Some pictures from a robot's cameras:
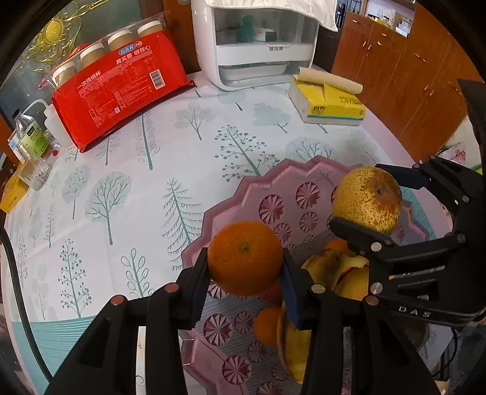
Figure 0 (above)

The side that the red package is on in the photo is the left.
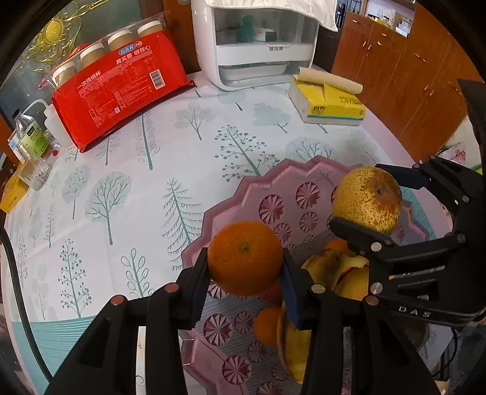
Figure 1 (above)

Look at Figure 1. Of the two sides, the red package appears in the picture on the left.
